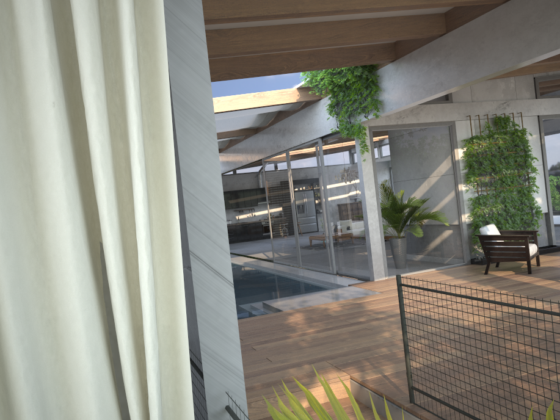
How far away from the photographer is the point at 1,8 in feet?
5.04

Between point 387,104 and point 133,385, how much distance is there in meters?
7.31

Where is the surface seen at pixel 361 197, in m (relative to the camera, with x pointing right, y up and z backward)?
(1.41, 0.22, -9.38)

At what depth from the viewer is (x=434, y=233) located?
9767mm

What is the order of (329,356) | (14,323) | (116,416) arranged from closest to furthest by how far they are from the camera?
(14,323) < (116,416) < (329,356)

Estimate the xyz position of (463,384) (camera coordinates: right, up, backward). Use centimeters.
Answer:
(138, -131, -408)

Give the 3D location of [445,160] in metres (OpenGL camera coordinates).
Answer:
(3.02, 0.90, -9.89)

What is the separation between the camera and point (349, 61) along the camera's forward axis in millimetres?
7708

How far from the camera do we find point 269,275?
12284 mm

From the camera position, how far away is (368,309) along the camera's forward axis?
7.09 meters

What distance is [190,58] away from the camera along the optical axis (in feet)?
5.96

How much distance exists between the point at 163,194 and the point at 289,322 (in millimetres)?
5389

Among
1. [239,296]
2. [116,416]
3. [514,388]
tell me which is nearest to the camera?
[116,416]

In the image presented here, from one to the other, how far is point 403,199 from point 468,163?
1.44 meters

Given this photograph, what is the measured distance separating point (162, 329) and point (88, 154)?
1.95 ft

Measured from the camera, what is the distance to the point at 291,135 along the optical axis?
12047mm

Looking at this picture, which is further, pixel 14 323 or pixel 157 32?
pixel 157 32

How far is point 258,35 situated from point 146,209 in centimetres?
482

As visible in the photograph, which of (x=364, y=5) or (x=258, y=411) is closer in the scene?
(x=258, y=411)

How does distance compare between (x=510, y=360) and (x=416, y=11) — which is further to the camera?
(x=416, y=11)

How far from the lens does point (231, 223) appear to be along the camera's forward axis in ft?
78.5

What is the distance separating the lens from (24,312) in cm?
148

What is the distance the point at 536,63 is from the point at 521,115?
1667mm
